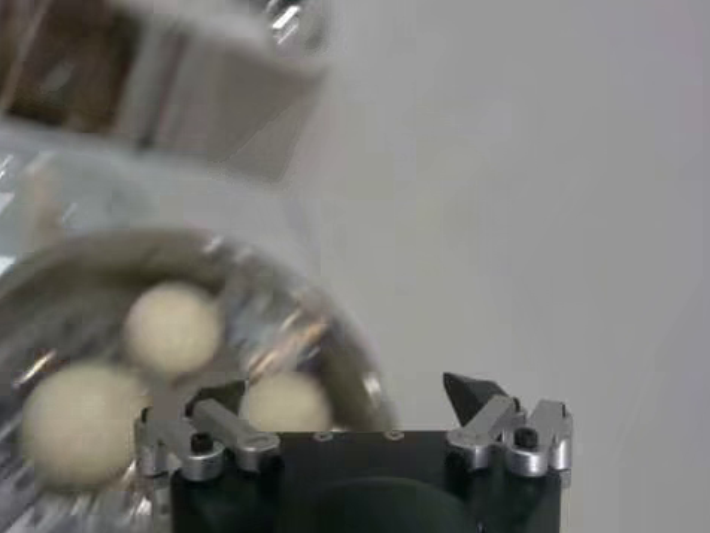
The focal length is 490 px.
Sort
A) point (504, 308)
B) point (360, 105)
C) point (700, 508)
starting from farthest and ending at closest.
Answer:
point (360, 105) → point (504, 308) → point (700, 508)

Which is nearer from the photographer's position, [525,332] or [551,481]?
[551,481]

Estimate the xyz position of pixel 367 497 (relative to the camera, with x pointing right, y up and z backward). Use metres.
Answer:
(0.003, -0.063, -0.133)

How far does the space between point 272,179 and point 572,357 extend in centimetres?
62.0

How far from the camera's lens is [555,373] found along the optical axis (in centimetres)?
48.9

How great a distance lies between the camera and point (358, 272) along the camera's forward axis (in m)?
0.73

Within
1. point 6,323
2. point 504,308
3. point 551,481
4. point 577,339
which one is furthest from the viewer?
point 504,308

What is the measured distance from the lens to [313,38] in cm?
84.4

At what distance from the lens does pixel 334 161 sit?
2.669ft

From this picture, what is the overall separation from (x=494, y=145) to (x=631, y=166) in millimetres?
155

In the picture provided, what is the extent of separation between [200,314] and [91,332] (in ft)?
0.26

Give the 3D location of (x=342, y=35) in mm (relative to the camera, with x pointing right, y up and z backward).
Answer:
(-23, 392, -838)

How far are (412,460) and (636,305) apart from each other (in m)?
0.37

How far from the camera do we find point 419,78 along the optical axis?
0.68 m

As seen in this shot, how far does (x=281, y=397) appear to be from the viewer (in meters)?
0.39

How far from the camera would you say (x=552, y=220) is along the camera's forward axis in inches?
20.11

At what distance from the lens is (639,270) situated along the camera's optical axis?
1.456ft

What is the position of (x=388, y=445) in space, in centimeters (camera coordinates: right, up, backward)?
(1.1, -5.9, -16.2)

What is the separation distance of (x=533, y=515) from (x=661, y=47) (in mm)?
467

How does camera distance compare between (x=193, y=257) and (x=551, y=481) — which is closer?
(x=551, y=481)

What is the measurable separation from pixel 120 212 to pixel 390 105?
0.41m

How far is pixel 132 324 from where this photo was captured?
35.2 centimetres

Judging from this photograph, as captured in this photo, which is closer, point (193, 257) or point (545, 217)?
point (193, 257)
